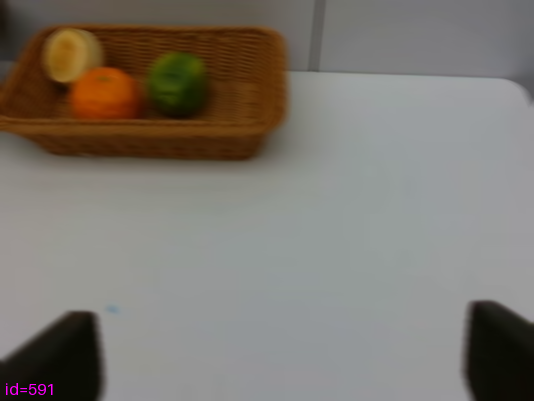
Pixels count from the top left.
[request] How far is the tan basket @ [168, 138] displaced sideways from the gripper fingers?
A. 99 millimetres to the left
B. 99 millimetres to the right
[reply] A.
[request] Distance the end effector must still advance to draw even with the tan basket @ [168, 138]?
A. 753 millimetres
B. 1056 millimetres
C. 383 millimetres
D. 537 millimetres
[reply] C.
